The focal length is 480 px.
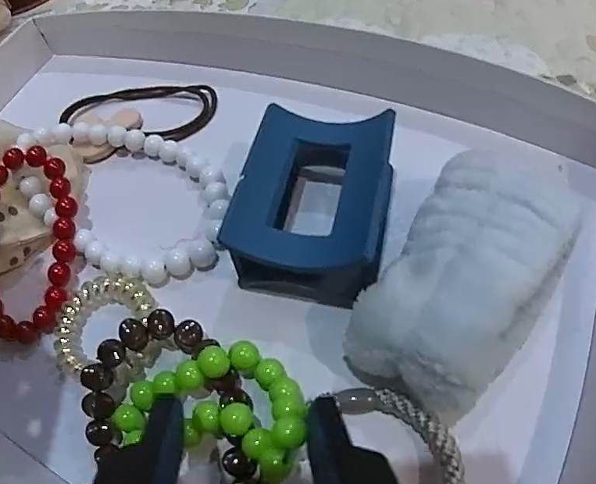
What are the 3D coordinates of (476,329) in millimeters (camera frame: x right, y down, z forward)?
(44, 20, 110)

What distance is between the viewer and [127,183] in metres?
0.20

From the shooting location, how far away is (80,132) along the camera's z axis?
19.8 cm

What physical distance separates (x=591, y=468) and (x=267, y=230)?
12.3 centimetres

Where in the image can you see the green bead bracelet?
(252, 400)

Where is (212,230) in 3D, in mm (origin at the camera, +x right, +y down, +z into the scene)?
(-32, -4, 178)

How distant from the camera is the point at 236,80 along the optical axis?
228mm

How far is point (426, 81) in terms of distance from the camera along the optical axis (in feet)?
0.64

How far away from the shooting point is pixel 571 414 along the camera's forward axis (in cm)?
13.1

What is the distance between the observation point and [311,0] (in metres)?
0.27

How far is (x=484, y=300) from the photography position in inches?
4.42

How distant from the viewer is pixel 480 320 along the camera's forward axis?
11.1 cm

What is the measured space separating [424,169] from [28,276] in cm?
16.9

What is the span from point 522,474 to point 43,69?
330 millimetres

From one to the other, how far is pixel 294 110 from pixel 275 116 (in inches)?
1.78

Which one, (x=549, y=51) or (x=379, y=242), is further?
(x=549, y=51)

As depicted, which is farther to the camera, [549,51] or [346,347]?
[549,51]

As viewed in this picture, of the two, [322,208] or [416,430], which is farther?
[322,208]
